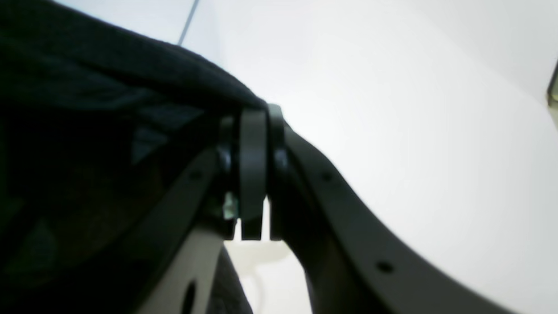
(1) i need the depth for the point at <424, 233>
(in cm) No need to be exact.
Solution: It's 24 centimetres away.
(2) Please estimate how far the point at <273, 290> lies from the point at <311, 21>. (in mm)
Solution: ~150 millimetres
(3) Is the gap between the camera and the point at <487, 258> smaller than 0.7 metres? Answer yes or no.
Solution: yes
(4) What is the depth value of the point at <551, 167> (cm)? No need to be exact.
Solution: Depth: 32 centimetres.
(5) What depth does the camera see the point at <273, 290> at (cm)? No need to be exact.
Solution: That's 18 centimetres.
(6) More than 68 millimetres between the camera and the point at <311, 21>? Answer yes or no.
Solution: yes
